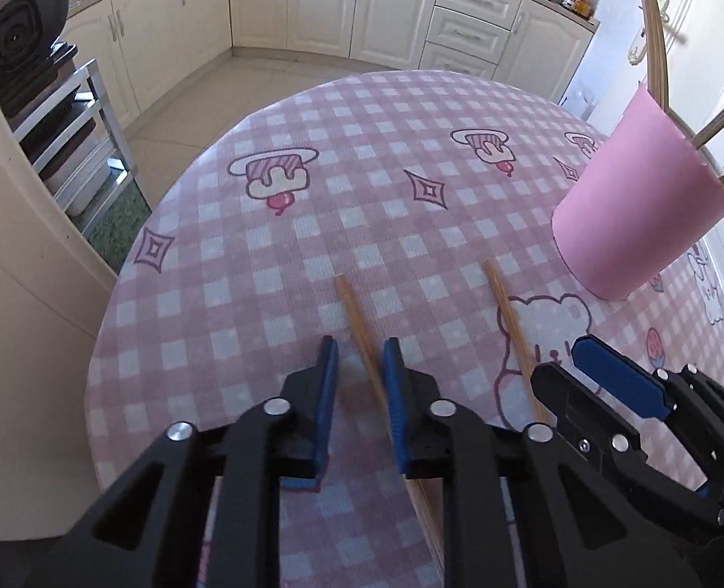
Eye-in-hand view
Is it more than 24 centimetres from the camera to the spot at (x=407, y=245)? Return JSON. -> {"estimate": false}
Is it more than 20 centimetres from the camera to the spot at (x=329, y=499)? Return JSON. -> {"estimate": false}
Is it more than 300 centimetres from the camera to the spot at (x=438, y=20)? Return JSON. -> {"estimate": false}
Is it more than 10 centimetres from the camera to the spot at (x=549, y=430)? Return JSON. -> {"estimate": false}
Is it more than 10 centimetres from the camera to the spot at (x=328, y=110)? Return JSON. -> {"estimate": true}
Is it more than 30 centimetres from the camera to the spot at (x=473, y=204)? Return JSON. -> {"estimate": false}
